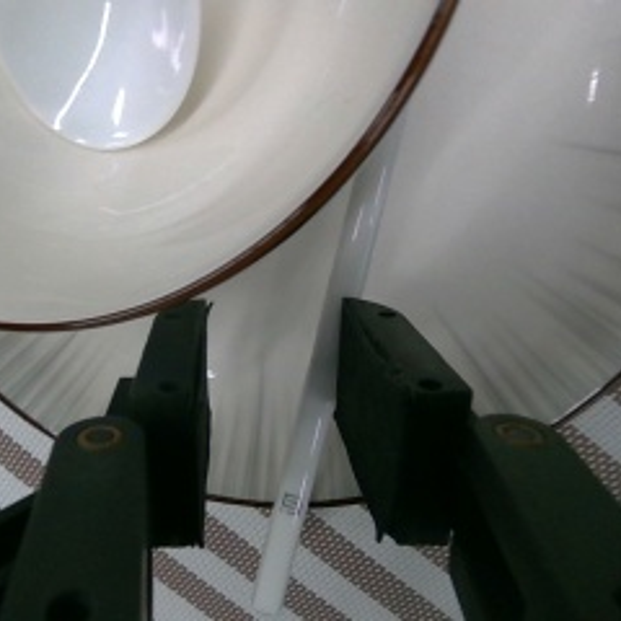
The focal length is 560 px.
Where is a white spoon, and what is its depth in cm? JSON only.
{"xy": [97, 58], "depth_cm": 11.0}
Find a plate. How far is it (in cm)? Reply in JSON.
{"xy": [593, 135], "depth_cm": 11.7}
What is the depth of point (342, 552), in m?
0.171
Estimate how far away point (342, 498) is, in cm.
12.6
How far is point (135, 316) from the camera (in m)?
0.076
